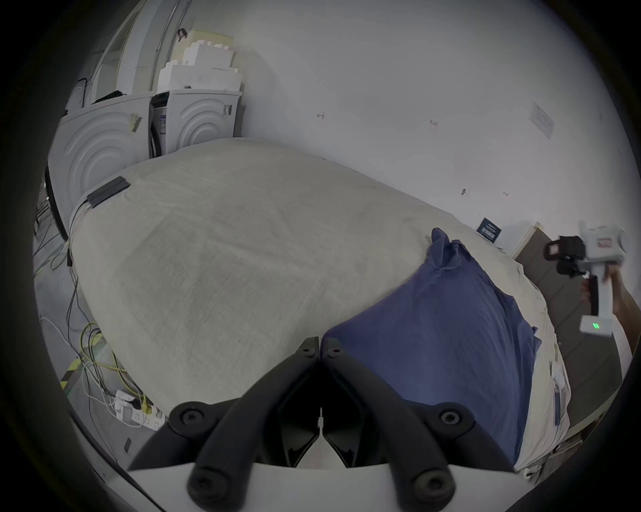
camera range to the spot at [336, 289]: 30.2 cm
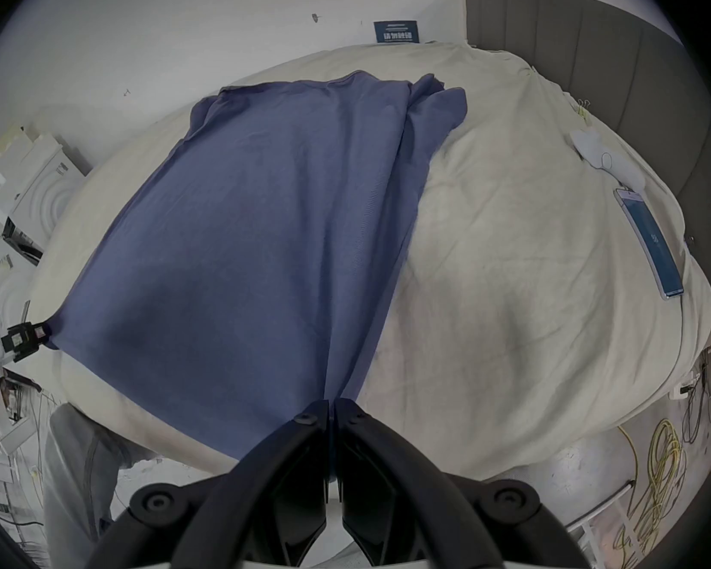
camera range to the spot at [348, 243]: 18.5 cm
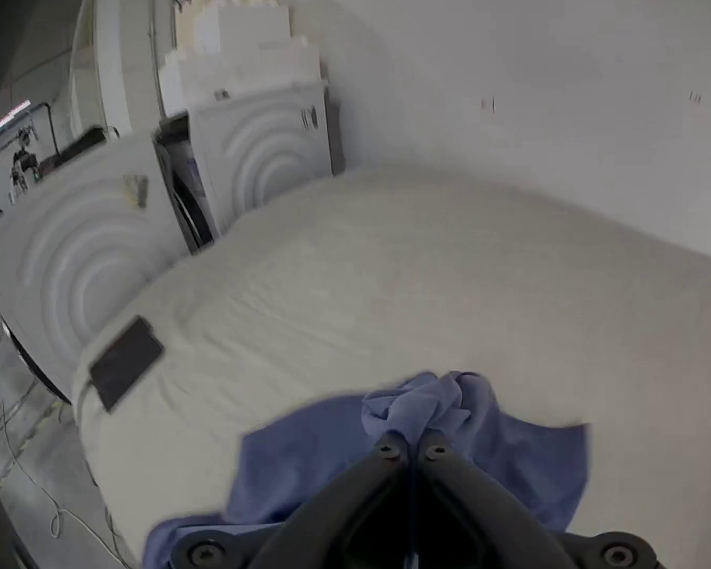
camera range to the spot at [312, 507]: 6.1 cm
